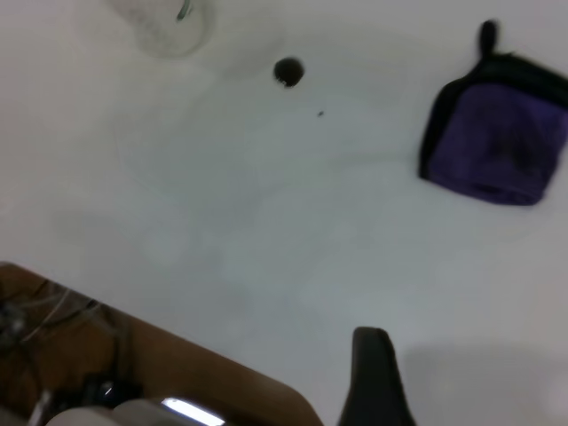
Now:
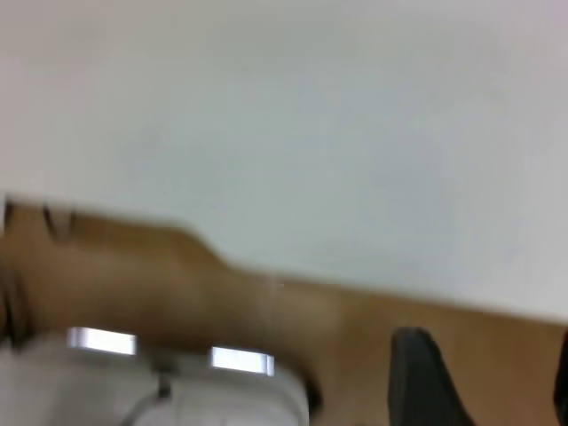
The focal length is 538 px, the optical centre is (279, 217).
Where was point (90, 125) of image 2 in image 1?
[229, 273]
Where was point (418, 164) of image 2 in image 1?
[545, 391]
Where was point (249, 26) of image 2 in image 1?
[394, 212]
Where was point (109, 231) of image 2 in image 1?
[224, 377]
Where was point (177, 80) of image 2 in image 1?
[315, 249]
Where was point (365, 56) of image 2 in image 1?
[506, 265]
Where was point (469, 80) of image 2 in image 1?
out of view
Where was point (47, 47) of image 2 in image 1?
[208, 196]
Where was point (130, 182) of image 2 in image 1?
[252, 335]
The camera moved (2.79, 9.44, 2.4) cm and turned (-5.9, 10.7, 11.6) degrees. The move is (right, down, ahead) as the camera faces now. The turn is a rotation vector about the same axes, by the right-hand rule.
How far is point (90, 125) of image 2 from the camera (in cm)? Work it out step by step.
Match in image 1: (229, 273)
Lens distortion: small
With the camera's turn undone = (229, 273) rotated by (5.9, -10.7, -11.6) degrees = (133, 238)
Parallax in y = 238 − 125 = 113 px
Pixels from centre = 238 − 217 = 21 px
Depth = (focal length × move down − pixels from centre × move ahead) / parallax = (538 × 9.44 − 21 × 2.4) / 113 = (5078.72 − 50.4) / 113 = 5028.32 / 113 = 44.5 cm
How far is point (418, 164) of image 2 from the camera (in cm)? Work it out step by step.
Match in image 1: (545, 391)
Lens distortion: small
With the camera's turn undone = (545, 391) rotated by (5.9, -10.7, -11.6) degrees = (446, 280)
Parallax in y = 280 − 164 = 116 px
Pixels from centre = 280 − 217 = 63 px
Depth = (focal length × move down − pixels from centre × move ahead) / parallax = (538 × 9.44 − 63 × 2.4) / 116 = (5078.72 − 151.2) / 116 = 4927.52 / 116 = 42.5 cm
